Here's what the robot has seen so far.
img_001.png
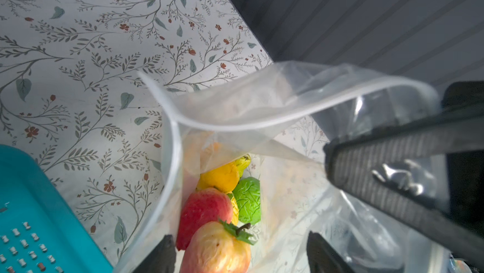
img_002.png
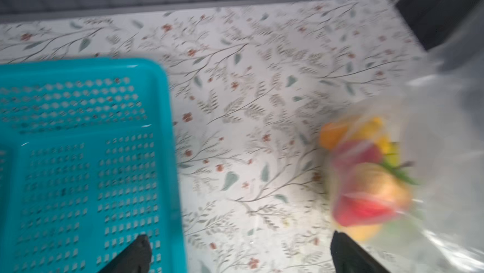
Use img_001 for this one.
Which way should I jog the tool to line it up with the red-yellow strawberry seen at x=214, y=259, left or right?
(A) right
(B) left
B
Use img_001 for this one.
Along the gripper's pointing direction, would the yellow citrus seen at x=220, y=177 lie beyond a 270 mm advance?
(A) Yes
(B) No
B
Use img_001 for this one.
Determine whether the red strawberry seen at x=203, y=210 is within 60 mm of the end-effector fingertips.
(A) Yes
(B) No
B
